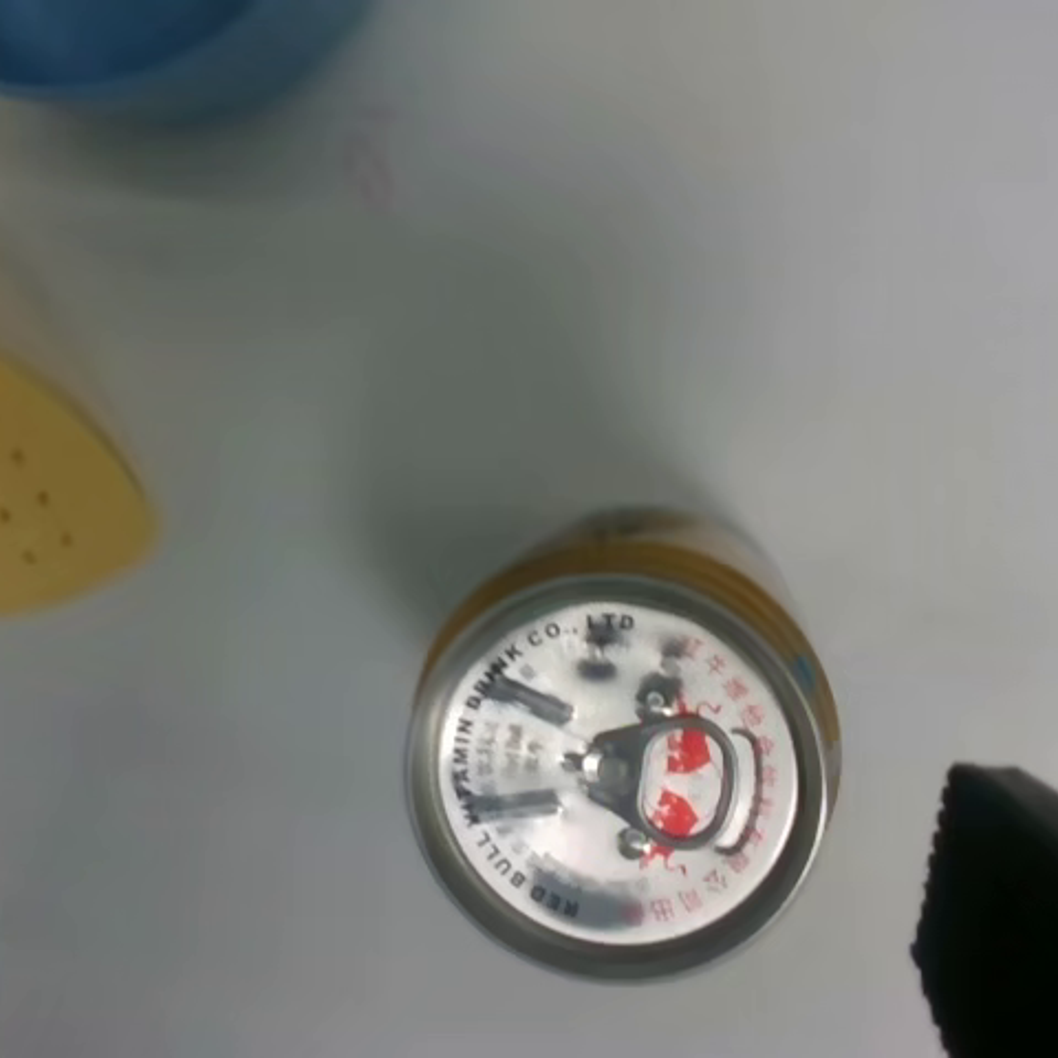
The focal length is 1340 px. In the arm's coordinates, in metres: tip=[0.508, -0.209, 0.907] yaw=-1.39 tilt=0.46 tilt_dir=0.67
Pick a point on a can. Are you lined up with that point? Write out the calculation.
Can: at (624, 739)
Where the gripper would land: (547, 746)
Offset right in the image ≈ 0.010 m
Offset up in the image ≈ 0.001 m
Image right, in the arm's axes = (cos(yaw), sin(yaw)) = (cos(-1.39), sin(-1.39)) = (0.180, -0.984)
Image up, in the arm's axes = (-sin(yaw), cos(yaw)) = (0.984, 0.180)
Move = offset right * image right + offset up * image up = 0.010 * (0.180, -0.984) + 0.001 * (0.984, 0.180) = (0.003, -0.010) m
Goal = tip + move = (0.508, -0.209) + (0.003, -0.010) = (0.511, -0.219) m
Length of the move = sqrt(0.003^2 + (-0.010)^2) = 0.010 m
Lined up (within 0.02 m)? 0.010 < 0.02, so yes
